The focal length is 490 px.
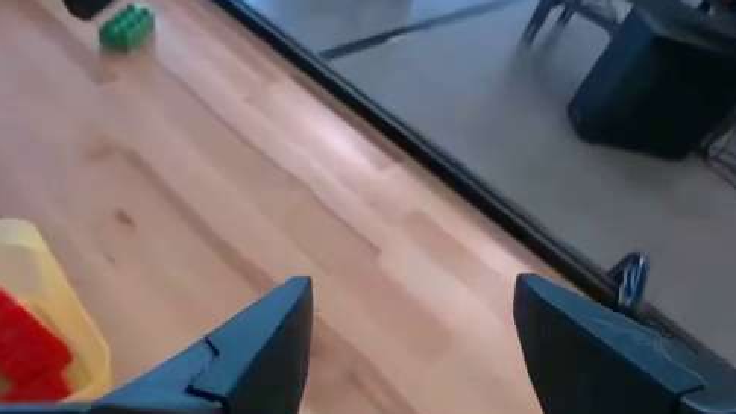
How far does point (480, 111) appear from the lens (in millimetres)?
2233

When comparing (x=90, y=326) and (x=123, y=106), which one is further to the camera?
(x=123, y=106)

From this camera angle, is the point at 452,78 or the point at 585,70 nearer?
the point at 452,78

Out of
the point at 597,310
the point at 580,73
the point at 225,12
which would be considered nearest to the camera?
the point at 597,310

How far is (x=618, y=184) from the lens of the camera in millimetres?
2120

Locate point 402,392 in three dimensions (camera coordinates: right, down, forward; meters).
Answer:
(0.025, 0.134, 0.355)

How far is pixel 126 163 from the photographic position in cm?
43.4

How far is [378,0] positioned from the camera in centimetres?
275.3

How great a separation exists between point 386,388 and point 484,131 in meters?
1.904

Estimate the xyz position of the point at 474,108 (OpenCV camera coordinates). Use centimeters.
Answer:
(47.9, -44.3, 224.2)

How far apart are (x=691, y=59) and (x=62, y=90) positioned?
7.359 feet

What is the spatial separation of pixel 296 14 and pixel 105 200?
2.226 meters

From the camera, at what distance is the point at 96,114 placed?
0.465m

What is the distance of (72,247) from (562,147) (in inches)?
84.91

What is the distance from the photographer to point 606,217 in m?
1.937

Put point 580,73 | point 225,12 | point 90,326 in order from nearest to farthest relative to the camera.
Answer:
point 90,326
point 225,12
point 580,73

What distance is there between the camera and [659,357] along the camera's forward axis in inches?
2.71

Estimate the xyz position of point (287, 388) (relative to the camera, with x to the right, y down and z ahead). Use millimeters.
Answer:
(-13, 30, 82)

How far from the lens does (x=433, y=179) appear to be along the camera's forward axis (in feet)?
1.724

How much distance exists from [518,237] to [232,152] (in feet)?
0.954

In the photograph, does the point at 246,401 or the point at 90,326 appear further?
the point at 90,326

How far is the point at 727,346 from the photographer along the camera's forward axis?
1623 millimetres
